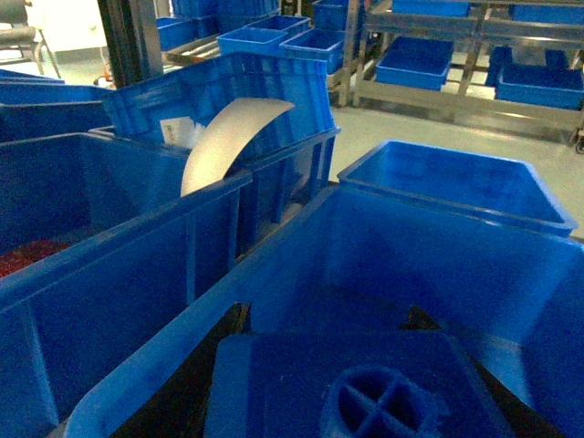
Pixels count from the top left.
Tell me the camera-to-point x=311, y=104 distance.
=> 798 millimetres
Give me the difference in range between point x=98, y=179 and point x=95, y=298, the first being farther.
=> 330 millimetres
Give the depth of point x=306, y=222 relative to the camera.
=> 409 millimetres
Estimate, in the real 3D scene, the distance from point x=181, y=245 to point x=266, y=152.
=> 251 millimetres
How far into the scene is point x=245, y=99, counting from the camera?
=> 550 millimetres
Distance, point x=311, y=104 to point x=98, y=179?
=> 450 millimetres
